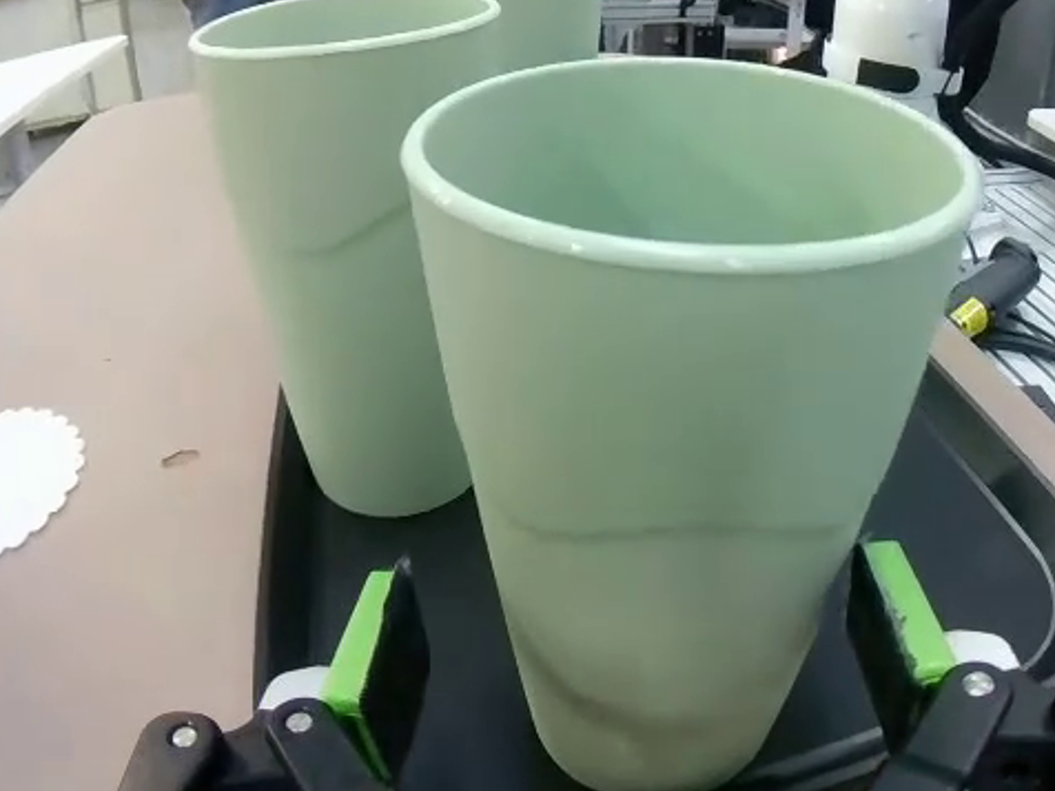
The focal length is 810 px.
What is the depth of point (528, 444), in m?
0.11
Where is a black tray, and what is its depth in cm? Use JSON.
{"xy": [1009, 566], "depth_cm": 24.3}
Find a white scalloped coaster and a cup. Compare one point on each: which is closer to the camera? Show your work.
White scalloped coaster: at (9, 466), depth ~ 25.7 cm
Cup: at (690, 255), depth ~ 8.4 cm
Compare the depths: 8.4 < 25.7
Answer: cup
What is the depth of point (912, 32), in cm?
67.0
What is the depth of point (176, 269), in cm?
40.1
